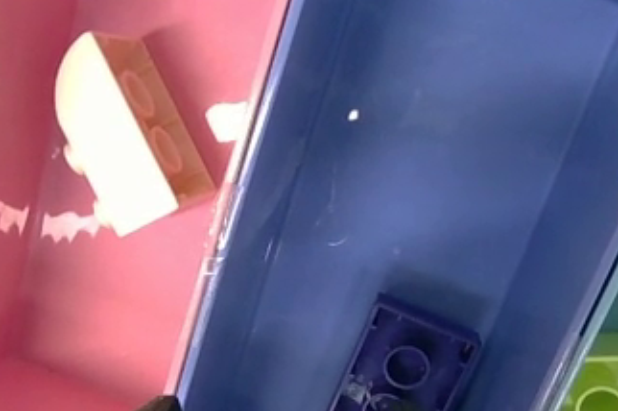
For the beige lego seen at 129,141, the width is 33 mm.
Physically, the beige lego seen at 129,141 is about 47 mm in length.
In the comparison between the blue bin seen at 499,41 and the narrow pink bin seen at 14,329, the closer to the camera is the blue bin.
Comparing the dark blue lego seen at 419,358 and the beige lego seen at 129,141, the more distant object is the dark blue lego.
